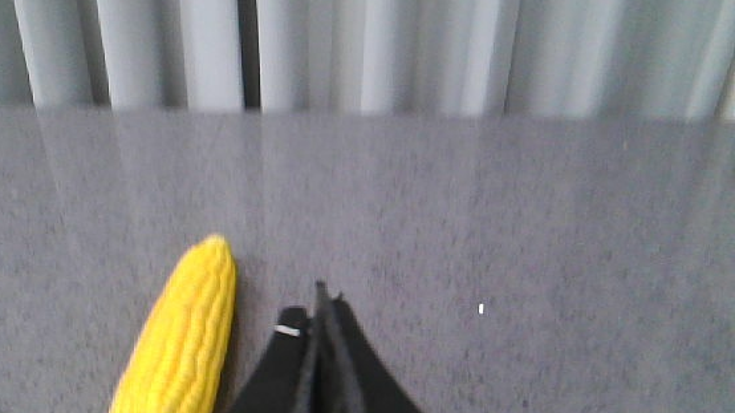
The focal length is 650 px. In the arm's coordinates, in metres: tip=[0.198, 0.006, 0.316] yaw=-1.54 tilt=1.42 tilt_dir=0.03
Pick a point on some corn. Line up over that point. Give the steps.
Corn: at (161, 409)
Going straight down, the gripper lands: below the image
Offset right in the image ~ -0.081 m
Offset up in the image ~ 0.135 m
Image right, in the arm's axes = (cos(yaw), sin(yaw)) = (cos(-1.54), sin(-1.54)) = (0.031, -1.000)
Image up, in the arm's axes = (-sin(yaw), cos(yaw)) = (1.000, 0.031)
Move = offset right * image right + offset up * image up = -0.081 * (0.031, -1.000) + 0.135 * (1.000, 0.031) = (0.132, 0.085) m
Goal = tip + move = (0.198, 0.006) + (0.132, 0.085) = (0.330, 0.091) m
Distance to move = sqrt(0.132**2 + 0.085**2) = 0.157 m
Lined up before moving (within 0.02 m)? 0.157 >= 0.02, so no
